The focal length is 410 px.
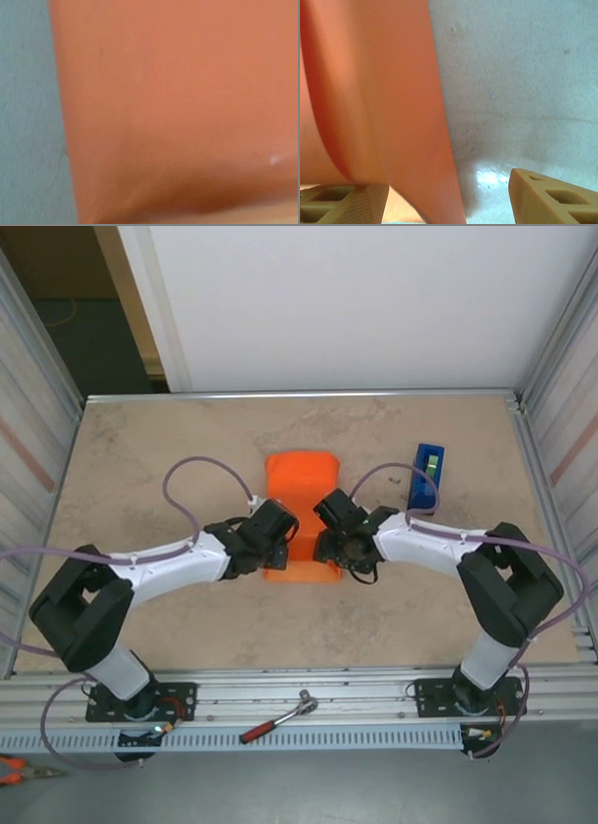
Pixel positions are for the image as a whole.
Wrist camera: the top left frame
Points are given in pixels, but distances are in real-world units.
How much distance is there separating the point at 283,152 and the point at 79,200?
0.231 feet

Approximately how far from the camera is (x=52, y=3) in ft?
0.479

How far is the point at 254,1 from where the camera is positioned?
137 millimetres

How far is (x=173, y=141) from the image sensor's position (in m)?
0.132

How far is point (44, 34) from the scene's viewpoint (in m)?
0.150

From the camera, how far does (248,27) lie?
13.6 centimetres

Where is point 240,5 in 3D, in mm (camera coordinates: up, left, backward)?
(36, -31, -136)

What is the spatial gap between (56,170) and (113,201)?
0.028 metres

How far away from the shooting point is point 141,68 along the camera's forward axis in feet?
0.439

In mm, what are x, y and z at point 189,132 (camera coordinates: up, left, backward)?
(-7, -13, -133)

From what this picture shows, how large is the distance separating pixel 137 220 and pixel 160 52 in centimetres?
5.4

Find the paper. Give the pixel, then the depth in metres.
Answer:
(253, 44), 0.136 metres

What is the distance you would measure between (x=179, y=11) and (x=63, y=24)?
0.040 m

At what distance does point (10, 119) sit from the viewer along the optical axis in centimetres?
14.7

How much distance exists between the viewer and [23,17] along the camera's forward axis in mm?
150
